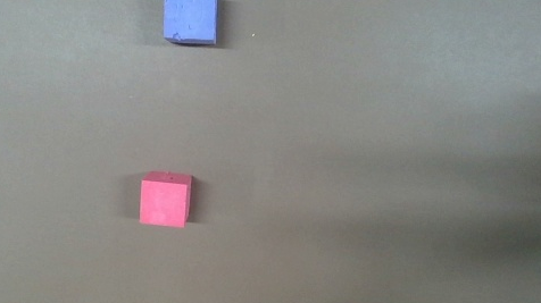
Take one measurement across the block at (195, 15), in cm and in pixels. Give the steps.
Actual size ≈ 6.2 cm
Opposite edges: (164, 15), (216, 15)
Size in pixels = 216 - 164 = 52 px
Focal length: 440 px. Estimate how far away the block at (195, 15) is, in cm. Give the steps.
Depth = focal length * actual size / size in pixels = 440 * 6.2 / 52 = 52.5 cm
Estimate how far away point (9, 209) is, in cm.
64.4
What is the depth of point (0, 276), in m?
0.67
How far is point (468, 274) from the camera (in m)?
0.64
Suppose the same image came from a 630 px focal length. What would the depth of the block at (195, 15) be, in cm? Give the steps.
Depth = focal length * actual size / size in pixels = 630 * 6.2 / 52 = 75.1 cm
